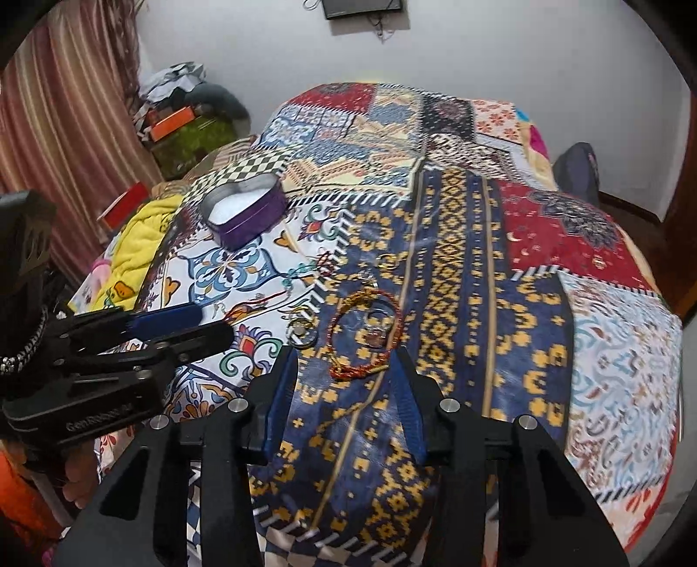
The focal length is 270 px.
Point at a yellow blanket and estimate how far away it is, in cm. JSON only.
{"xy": [143, 233], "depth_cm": 47.2}
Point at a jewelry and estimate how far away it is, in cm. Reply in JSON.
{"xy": [340, 370], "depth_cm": 17.0}
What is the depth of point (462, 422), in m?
0.068
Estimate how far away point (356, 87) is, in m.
0.646
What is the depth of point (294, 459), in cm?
12.3
